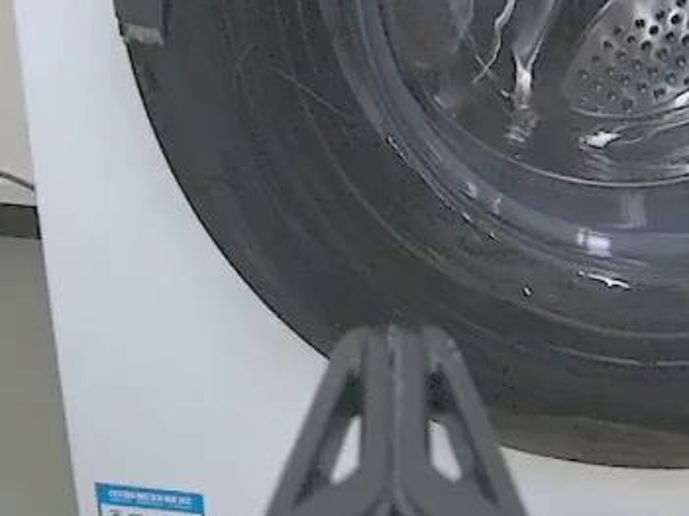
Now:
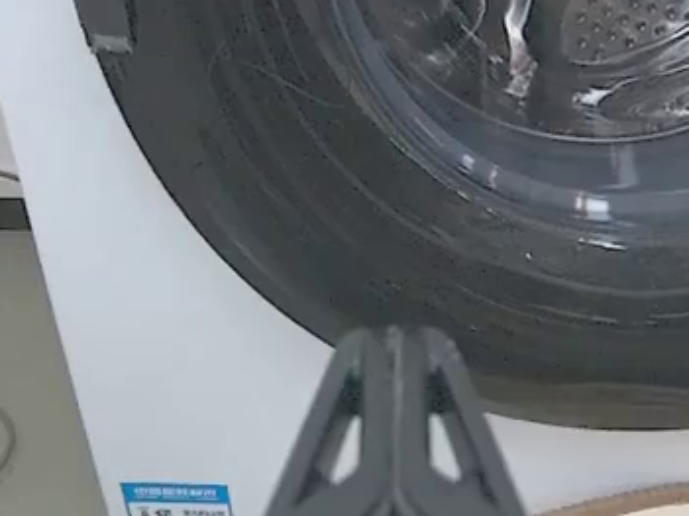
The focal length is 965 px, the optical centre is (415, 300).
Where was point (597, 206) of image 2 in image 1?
[599, 243]
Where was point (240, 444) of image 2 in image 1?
[219, 455]
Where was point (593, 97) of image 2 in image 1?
[601, 139]
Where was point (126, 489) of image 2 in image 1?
[101, 490]
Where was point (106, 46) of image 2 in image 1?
[138, 36]
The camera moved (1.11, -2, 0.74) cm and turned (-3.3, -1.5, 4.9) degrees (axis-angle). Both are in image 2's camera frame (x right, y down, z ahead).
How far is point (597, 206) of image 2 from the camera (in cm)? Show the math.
Same point in image 1: (599, 243)
Lens distortion: small
With the camera's turn undone = (599, 243) rotated by (3.3, 1.5, -4.9) degrees = (618, 170)
Parallax in y = 170 - 206 = -36 px
Pixels from centre = 170 - 300 = -130 px
Depth = (focal length * move down - pixels from centre * move ahead) / parallax = (965 * (-2) - (-130) * 0.74) / (-36) = (-1930 - (-96.2)) / (-36) = -1833.8 / (-36) = 50.9 cm
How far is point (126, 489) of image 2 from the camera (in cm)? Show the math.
Same point in image 1: (101, 490)
Lens distortion: small
With the camera's turn undone = (101, 490) rotated by (3.3, 1.5, -4.9) degrees = (146, 456)
Parallax in y = 456 - 489 = -33 px
Pixels from centre = 456 - 300 = 156 px
Depth = (focal length * move down - pixels from centre * move ahead) / parallax = (965 * (-2) - 156 * 0.74) / (-33) = (-1930 - 115.44) / (-33) = -2045.44 / (-33) = 62.0 cm
